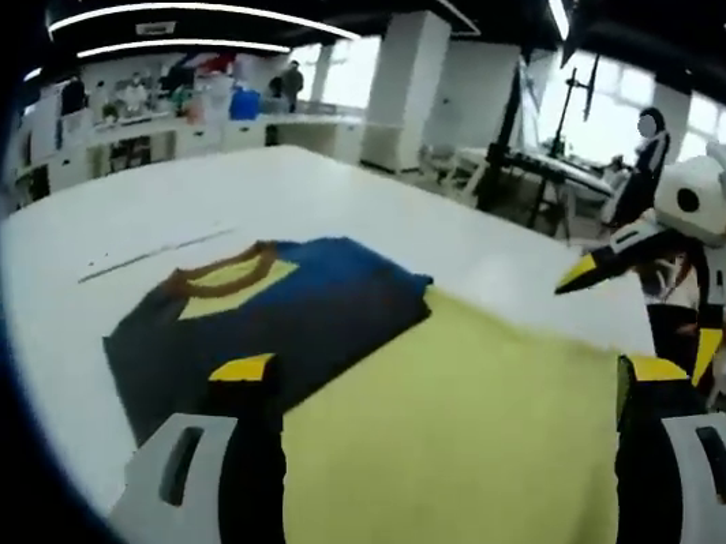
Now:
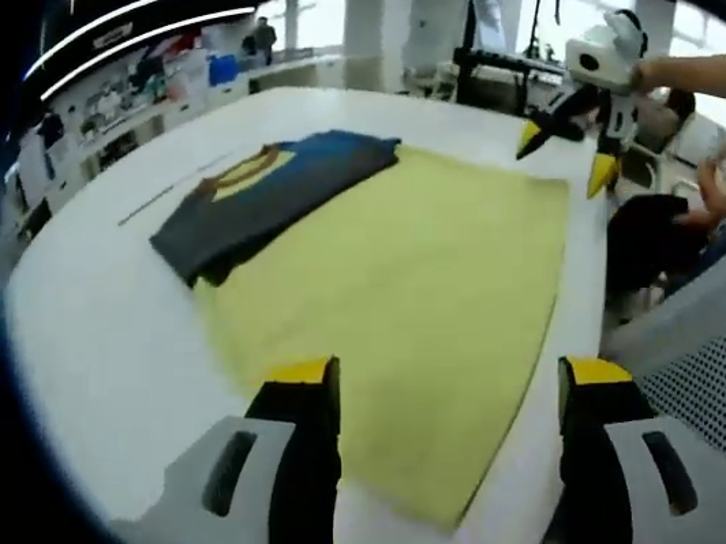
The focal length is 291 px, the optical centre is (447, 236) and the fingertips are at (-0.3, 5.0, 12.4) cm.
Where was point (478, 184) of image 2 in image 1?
[530, 364]
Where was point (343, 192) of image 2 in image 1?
[355, 365]
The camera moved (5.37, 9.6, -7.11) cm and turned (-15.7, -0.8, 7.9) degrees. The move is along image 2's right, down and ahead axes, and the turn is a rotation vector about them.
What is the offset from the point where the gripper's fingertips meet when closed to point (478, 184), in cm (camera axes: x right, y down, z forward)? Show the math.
In image 1: (530, 364)
Lens distortion: too large to triangulate
Depth: about 33.1 cm
Right of the camera = (x - centre x) * depth / focal length = (478 - 447) * 33.1 / 291 = 3.5 cm
Down from the camera = (y - centre y) * depth / focal length = (184 - 236) * 33.1 / 291 = -5.9 cm
Offset = (right, down, depth) - fingertips = (3.5, -5.9, 33.1) - (-0.3, 5.0, 12.4) = (3.8, -10.9, 20.7) cm
Would the fingertips close on that exact spot? no
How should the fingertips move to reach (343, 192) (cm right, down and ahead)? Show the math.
In image 1: (355, 365)
Lens distortion: too large to triangulate
Depth: about 29.3 cm
Right of the camera: about -11.2 cm
Down from the camera: about -4.7 cm
Offset = (right, down, depth) - fingertips = (-11.2, -4.7, 29.3) - (-0.3, 5.0, 12.4) = (-10.9, -9.7, 16.9) cm
Would the fingertips close on that exact spot? no
